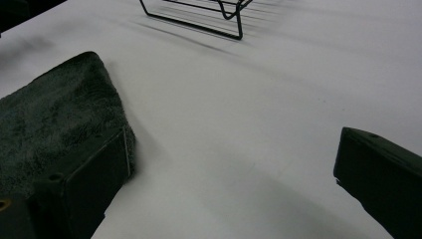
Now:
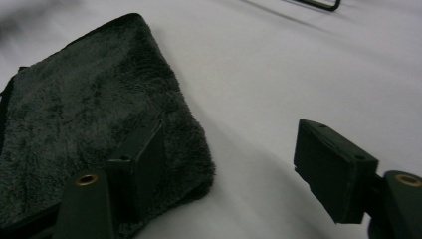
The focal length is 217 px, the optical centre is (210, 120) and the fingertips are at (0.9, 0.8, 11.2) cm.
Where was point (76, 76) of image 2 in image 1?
[38, 102]
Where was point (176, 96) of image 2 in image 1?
[115, 109]
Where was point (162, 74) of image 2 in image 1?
[107, 95]
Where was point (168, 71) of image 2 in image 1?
[113, 92]
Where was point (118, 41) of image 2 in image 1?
[76, 73]
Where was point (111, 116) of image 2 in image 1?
[64, 128]
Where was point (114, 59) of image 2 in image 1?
[71, 87]
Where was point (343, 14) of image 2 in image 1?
[246, 41]
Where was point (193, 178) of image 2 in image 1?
[127, 174]
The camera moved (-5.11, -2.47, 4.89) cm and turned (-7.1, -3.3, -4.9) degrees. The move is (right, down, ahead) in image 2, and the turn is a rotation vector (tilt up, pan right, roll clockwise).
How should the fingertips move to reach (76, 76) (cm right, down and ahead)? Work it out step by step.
In image 1: (38, 102)
Lens distortion: small
With the camera's turn undone = (38, 102) rotated by (7.1, 3.3, 4.9) degrees = (57, 62)
Shift in x = 57 - 76 = -19 px
Pixels from centre = 57 - 210 = -153 px
Depth = (focal length * move right - pixels from centre * move ahead) / shift = (217 * (-5.11) - (-153) * 4.89) / (-19) = (-1108.87 - (-748.17)) / (-19) = -360.7 / (-19) = 19.0 cm
Right of the camera = (x - centre x) * depth / focal length = (76 - 210) * 19.0 / 217 = -11.7 cm
Down from the camera = (y - centre y) * depth / focal length = (76 - 120) * 19.0 / 217 = -3.9 cm
From the fingertips = (right, down, depth) - fingertips = (-11.7, -3.9, 19.0) - (0.9, 0.8, 11.2) = (-12.6, -4.7, 7.8) cm
If I closed now, would that point be between the fingertips? no
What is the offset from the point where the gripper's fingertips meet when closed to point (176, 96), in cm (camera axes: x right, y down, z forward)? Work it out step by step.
In image 1: (115, 109)
Lens distortion: small
With the camera's turn undone = (115, 109) rotated by (7.1, 3.3, 4.9) degrees = (131, 75)
Shift in x = 131 - 176 = -45 px
Pixels from centre = 131 - 210 = -79 px
Depth = (focal length * move right - pixels from centre * move ahead) / shift = (217 * (-5.11) - (-79) * 4.89) / (-45) = (-1108.87 - (-386.31)) / (-45) = -722.56 / (-45) = 16.1 cm
Right of the camera = (x - centre x) * depth / focal length = (176 - 210) * 16.1 / 217 = -2.5 cm
Down from the camera = (y - centre y) * depth / focal length = (96 - 120) * 16.1 / 217 = -1.8 cm
From the fingertips = (right, down, depth) - fingertips = (-2.5, -1.8, 16.1) - (0.9, 0.8, 11.2) = (-3.4, -2.6, 4.9) cm
If I closed now, would that point be between the fingertips? no
